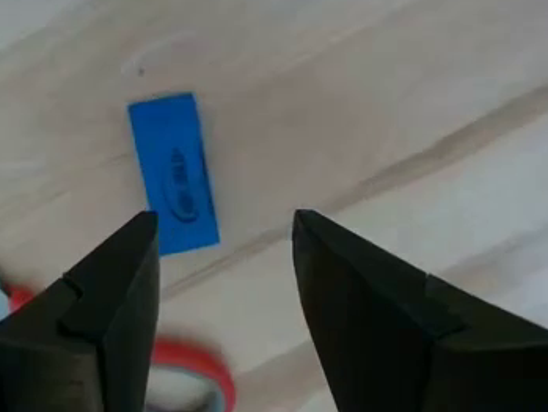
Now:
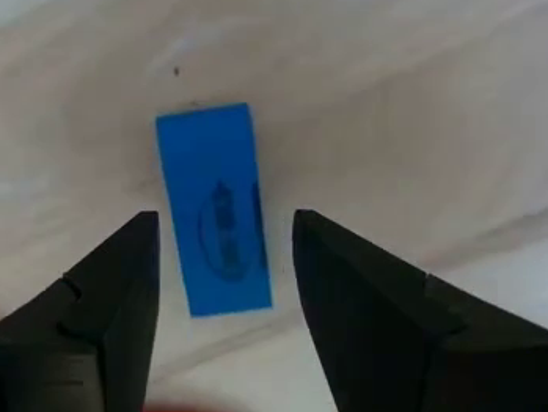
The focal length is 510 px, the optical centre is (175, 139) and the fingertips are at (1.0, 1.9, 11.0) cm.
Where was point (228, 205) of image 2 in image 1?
[182, 166]
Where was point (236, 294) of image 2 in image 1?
[192, 234]
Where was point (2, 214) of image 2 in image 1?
[13, 185]
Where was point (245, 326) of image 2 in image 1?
[201, 264]
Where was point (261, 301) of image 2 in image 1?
[211, 239]
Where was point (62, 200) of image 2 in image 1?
[56, 173]
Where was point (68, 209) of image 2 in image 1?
[61, 180]
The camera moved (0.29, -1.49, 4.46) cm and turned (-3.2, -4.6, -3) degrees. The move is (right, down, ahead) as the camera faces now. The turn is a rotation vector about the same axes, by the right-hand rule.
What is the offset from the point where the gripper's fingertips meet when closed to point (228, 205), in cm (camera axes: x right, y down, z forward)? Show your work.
Same point in image 1: (182, 166)
Lens distortion: small
With the camera's turn undone = (182, 166) rotated by (3.2, 4.6, 3) degrees = (222, 139)
Shift in y = 139 - 205 = -66 px
Pixels from centre = 139 - 139 = 0 px
Depth = (focal length * move down - pixels from centre * move ahead) / shift = (510 * (-1.49) - 0 * 4.46) / (-66) = (-759.9 - 0) / (-66) = -759.9 / (-66) = 11.5 cm
Right of the camera = (x - centre x) * depth / focal length = (228 - 175) * 11.5 / 510 = 1.2 cm
Down from the camera = (y - centre y) * depth / focal length = (205 - 139) * 11.5 / 510 = 1.5 cm
Offset = (right, down, depth) - fingertips = (1.2, 1.5, 11.5) - (1.0, 1.9, 11.0) = (0.2, -0.4, 0.5) cm
Between the fingers? maybe
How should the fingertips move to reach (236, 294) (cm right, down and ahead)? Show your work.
Same point in image 1: (192, 234)
Lens distortion: small
With the camera's turn undone = (192, 234) rotated by (3.2, 4.6, 3) degrees = (229, 207)
Shift in y = 207 - 294 = -87 px
Pixels from centre = 207 - 139 = 68 px
Depth = (focal length * move down - pixels from centre * move ahead) / shift = (510 * (-1.49) - 68 * 4.46) / (-87) = (-759.9 - 303.28) / (-87) = -1063.18 / (-87) = 12.2 cm
Right of the camera = (x - centre x) * depth / focal length = (236 - 175) * 12.2 / 510 = 1.5 cm
Down from the camera = (y - centre y) * depth / focal length = (294 - 139) * 12.2 / 510 = 3.7 cm
Offset = (right, down, depth) - fingertips = (1.5, 3.7, 12.2) - (1.0, 1.9, 11.0) = (0.5, 1.8, 1.2) cm
Between the fingers? no
